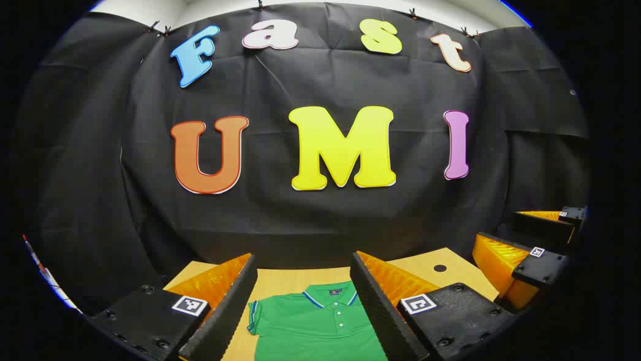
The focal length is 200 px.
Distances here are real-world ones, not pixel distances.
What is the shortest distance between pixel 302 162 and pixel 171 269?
767 millimetres

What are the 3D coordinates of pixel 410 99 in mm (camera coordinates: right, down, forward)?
(335, -331, 606)

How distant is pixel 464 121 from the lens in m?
0.601

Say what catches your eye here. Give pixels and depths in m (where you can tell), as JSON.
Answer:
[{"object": "wooden table", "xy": [284, 281], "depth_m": 0.559}, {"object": "green polo shirt", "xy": [315, 336]}]

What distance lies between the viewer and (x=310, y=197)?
1.966ft

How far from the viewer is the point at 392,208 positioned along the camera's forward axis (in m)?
0.624

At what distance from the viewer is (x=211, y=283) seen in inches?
3.51

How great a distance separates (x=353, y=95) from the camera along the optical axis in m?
0.588

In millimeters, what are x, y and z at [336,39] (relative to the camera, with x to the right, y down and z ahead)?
(72, -602, 561)

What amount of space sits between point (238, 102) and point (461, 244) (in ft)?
3.521

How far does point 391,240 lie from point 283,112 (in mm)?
617

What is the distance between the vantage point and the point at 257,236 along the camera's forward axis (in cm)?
59.8

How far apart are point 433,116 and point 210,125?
2.630ft

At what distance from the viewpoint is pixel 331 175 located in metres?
0.601

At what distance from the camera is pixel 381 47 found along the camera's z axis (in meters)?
0.565
